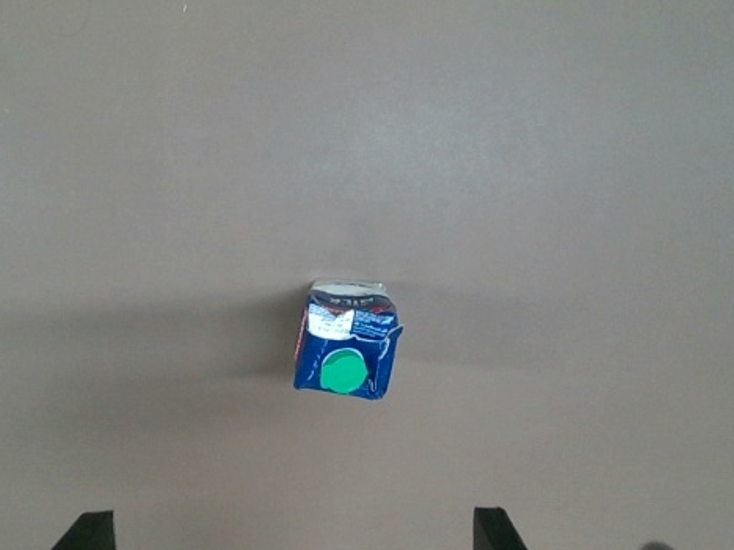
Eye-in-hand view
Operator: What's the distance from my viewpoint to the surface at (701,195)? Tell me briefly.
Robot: Looking through the camera, the surface at (701,195) is about 0.645 m away.
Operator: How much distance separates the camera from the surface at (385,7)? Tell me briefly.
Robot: From the viewpoint of this photo, the surface at (385,7) is 0.603 m away.
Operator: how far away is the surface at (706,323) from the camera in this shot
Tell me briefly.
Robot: Measured from the camera, the surface at (706,323) is 0.660 m away.
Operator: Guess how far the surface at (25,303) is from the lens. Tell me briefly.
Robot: Looking through the camera, the surface at (25,303) is about 0.608 m away.
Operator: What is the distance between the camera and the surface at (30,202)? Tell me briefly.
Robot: The range from the camera to the surface at (30,202) is 0.599 m.
